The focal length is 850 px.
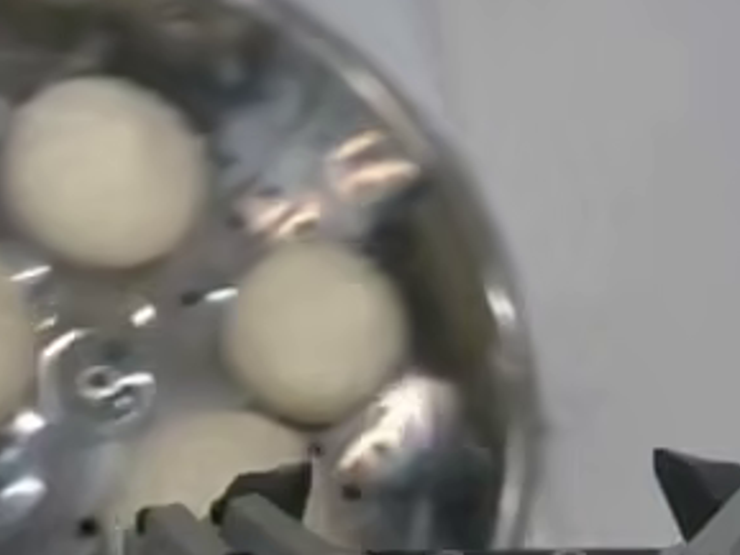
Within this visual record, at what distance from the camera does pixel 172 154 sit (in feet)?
1.034

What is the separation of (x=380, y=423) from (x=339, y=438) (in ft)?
0.055

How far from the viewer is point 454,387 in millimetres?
328

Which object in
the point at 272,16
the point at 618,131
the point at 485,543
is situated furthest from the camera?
the point at 618,131

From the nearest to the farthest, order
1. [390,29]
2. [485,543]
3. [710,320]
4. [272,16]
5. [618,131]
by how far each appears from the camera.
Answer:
[485,543] < [272,16] < [710,320] < [618,131] < [390,29]

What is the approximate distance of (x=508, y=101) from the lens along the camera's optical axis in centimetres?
65.8

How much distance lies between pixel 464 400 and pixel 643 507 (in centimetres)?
24.9

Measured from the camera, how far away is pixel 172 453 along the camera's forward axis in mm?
282

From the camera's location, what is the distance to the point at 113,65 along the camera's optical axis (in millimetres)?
362

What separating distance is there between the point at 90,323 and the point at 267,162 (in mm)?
105

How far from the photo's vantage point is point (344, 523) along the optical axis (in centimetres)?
31.3

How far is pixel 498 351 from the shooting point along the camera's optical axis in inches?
12.61

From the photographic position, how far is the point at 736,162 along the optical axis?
1.577 ft

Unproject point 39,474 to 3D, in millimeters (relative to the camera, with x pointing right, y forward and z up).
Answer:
(-108, 289, -65)

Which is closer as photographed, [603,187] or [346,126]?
[346,126]

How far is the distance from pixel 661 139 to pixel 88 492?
0.401 meters

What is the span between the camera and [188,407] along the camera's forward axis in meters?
0.317

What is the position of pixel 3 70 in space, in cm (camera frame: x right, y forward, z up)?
(-14.6, 35.1, 8.3)

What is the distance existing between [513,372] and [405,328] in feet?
0.158

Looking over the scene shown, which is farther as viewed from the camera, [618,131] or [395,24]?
[395,24]

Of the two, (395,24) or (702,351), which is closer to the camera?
(702,351)

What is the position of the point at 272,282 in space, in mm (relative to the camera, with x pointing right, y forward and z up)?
(-36, 321, -2)

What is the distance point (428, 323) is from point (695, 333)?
23.0cm
